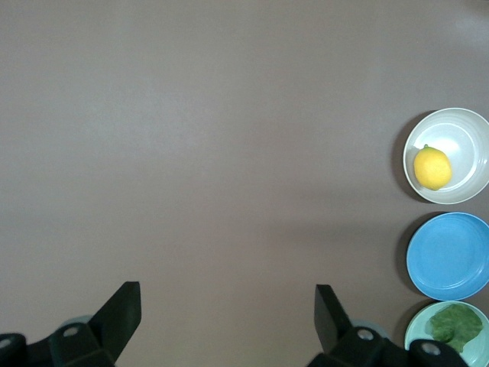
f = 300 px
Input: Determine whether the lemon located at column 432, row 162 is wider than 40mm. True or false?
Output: true
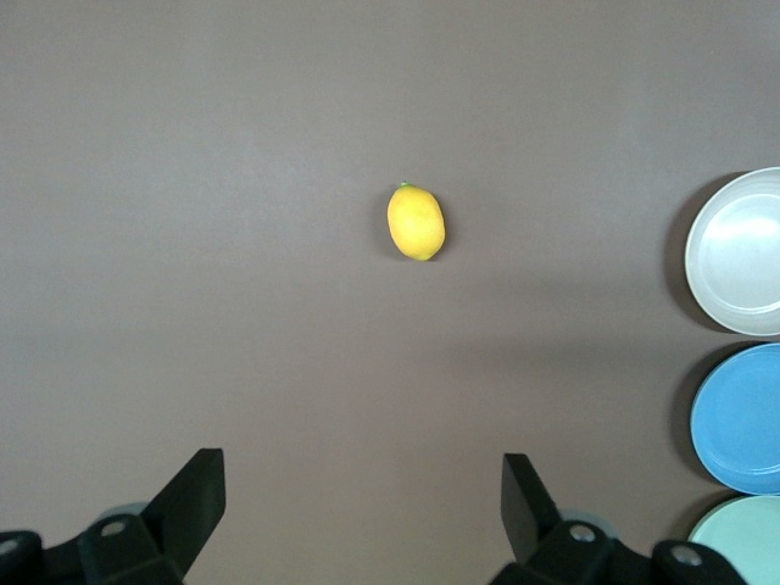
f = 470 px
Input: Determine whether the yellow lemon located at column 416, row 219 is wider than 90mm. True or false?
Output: false
